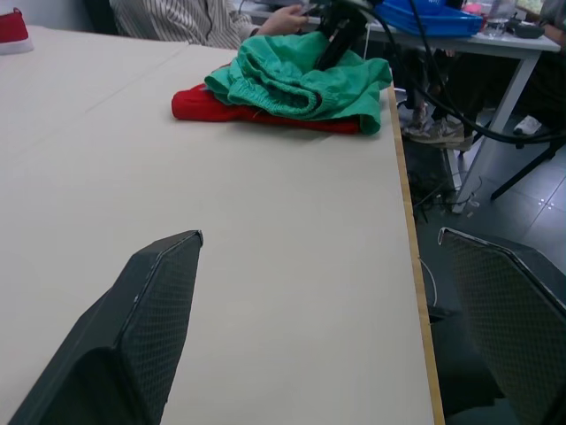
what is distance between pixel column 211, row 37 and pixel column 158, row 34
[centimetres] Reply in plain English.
Straight-line distance, pixel column 211, row 37 to pixel column 158, row 34: 13.4 cm.
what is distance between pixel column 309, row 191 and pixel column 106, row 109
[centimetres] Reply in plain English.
Straight-line distance, pixel column 309, row 191 to pixel column 106, row 109: 30.2 cm.
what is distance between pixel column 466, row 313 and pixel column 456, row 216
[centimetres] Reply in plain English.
Straight-line distance, pixel column 466, row 313 to pixel column 456, row 216: 126.7 cm.
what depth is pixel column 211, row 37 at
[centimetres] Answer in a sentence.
From the lens, pixel column 211, row 37 is about 91.0 cm away.
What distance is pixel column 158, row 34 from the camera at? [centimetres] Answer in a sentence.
In camera coordinates, pixel column 158, row 34 has a depth of 88.0 cm.
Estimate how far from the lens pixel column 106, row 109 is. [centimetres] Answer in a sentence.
Along the camera's viewing axis, pixel column 106, row 109 is 44.1 cm out.
